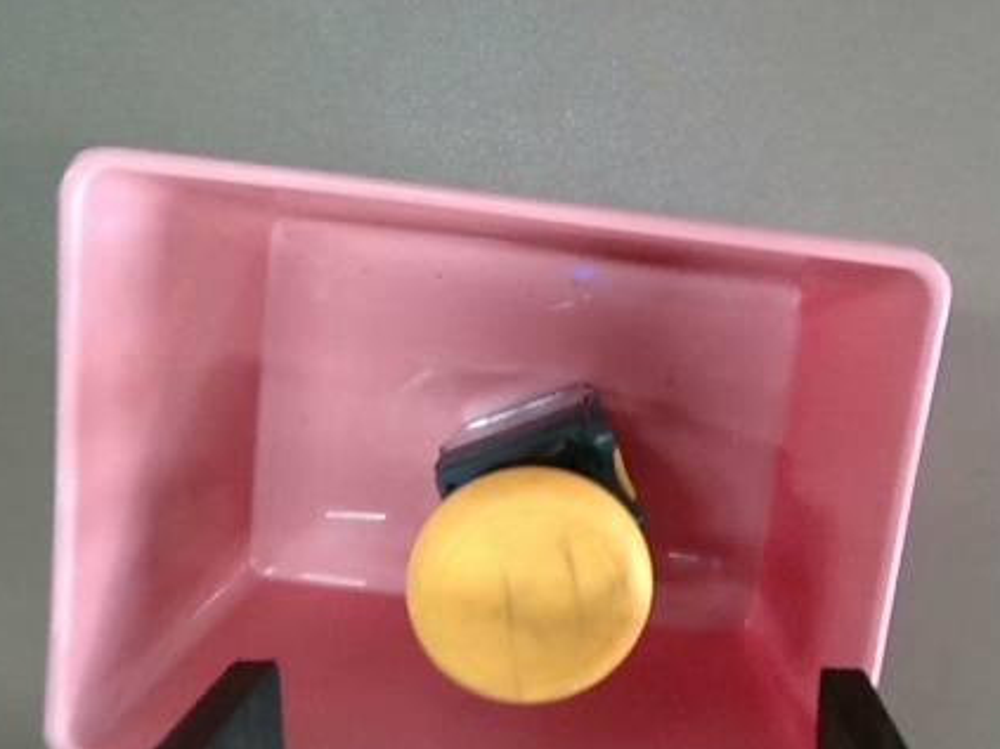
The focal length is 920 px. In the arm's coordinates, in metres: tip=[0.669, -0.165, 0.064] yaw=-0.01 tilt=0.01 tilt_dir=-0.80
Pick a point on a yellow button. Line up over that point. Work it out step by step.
Yellow button: pixel (530, 572)
Spot straight below the gripper: (569, 566)
Error right in the image: about -0.003 m
Error up in the image: about 0.029 m
Image right, in the arm's axes = (cos(yaw), sin(yaw)) = (cos(-0.01), sin(-0.01)) = (1.000, -0.010)
Image up, in the arm's axes = (-sin(yaw), cos(yaw)) = (0.010, 1.000)
Move = error right * image right + error up * image up = -0.003 * (1.000, -0.010) + 0.029 * (0.010, 1.000) = (-0.003, 0.029) m
New position = tip + move = (0.669, -0.165) + (-0.003, 0.029) = (0.666, -0.136) m
Distance to move = sqrt((-0.003)^2 + 0.029^2) = 0.029 m
Lined up before the move (within 0.02 m)? 0.029 >= 0.02, so no
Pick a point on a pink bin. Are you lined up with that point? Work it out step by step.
Pink bin: pixel (284, 331)
Spot straight below the gripper: (569, 566)
Error right in the image: about -0.067 m
Error up in the image: about 0.059 m
Image right, in the arm's axes = (cos(yaw), sin(yaw)) = (cos(-0.01), sin(-0.01)) = (1.000, -0.010)
Image up, in the arm's axes = (-sin(yaw), cos(yaw)) = (0.010, 1.000)
Move = error right * image right + error up * image up = -0.067 * (1.000, -0.010) + 0.059 * (0.010, 1.000) = (-0.066, 0.060) m
New position = tip + move = (0.669, -0.165) + (-0.066, 0.060) = (0.603, -0.105) m
Distance to move = sqrt((-0.066)^2 + 0.060^2) = 0.089 m
Lined up (within 0.02 m)? 0.089 >= 0.02, so no
